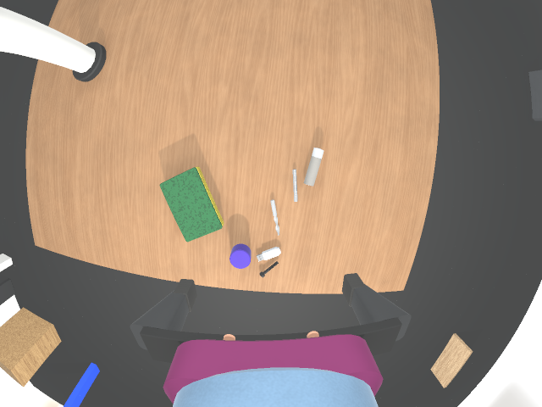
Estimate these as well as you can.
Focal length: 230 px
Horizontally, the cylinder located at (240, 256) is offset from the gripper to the left.
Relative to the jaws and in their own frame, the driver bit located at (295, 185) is 0.051 metres to the right, 0.016 metres up and 0.276 metres forward.
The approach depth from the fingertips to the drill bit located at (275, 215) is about 0.272 metres.
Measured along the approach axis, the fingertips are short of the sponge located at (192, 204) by 0.250 metres.
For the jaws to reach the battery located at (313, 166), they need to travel 0.081 metres to the right, 0.050 metres up and 0.266 metres forward.
